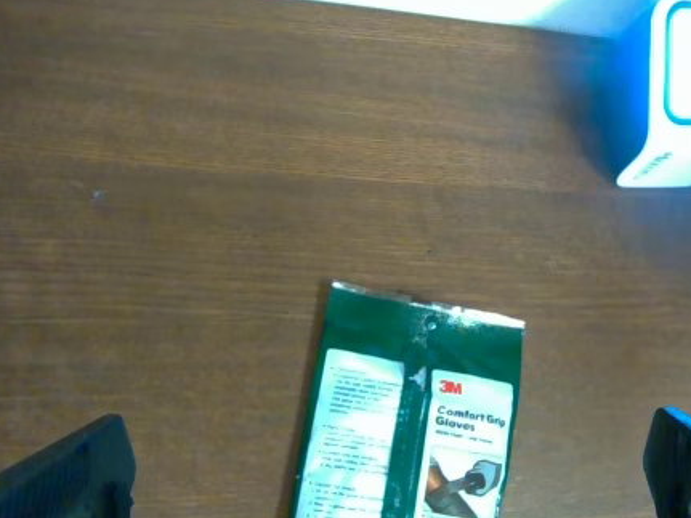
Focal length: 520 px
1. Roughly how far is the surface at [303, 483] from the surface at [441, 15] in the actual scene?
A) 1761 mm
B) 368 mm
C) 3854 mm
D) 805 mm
B
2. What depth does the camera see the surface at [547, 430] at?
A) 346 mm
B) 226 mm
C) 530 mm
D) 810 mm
A
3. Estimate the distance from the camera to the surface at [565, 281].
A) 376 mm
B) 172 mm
A
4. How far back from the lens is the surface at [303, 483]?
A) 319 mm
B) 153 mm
A
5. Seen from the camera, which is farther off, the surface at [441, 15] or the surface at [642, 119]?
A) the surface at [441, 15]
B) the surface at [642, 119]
A
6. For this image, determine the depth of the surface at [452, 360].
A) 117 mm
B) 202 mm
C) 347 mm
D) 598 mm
C
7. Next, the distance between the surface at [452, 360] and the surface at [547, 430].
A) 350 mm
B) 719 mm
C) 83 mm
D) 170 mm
C
